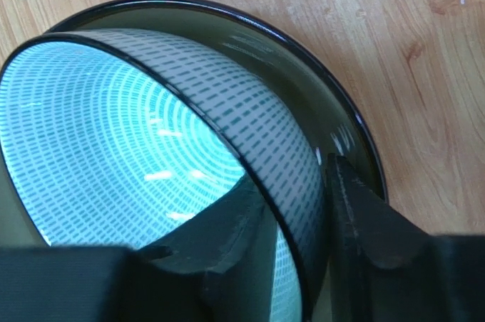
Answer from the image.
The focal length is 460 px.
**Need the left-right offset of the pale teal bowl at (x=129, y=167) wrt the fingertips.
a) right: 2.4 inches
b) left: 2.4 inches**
b)

